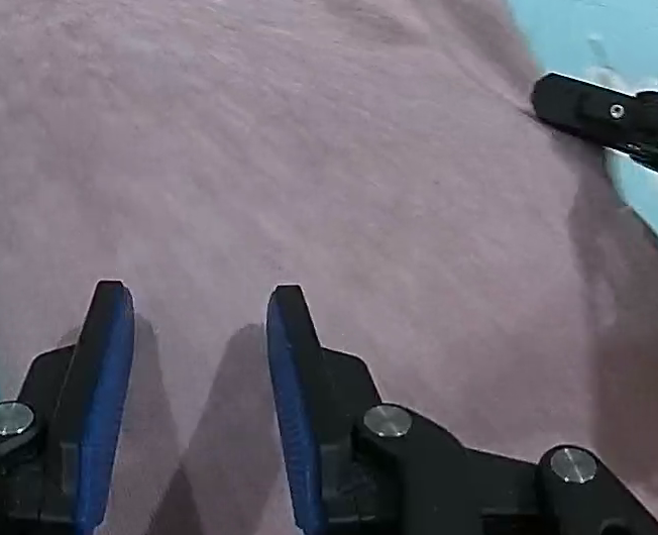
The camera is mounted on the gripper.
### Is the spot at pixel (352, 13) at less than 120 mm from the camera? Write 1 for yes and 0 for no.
0

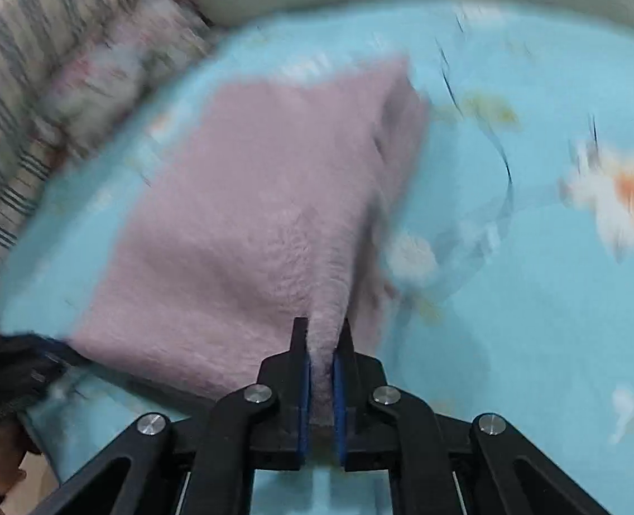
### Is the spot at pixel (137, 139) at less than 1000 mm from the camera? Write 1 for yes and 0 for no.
1

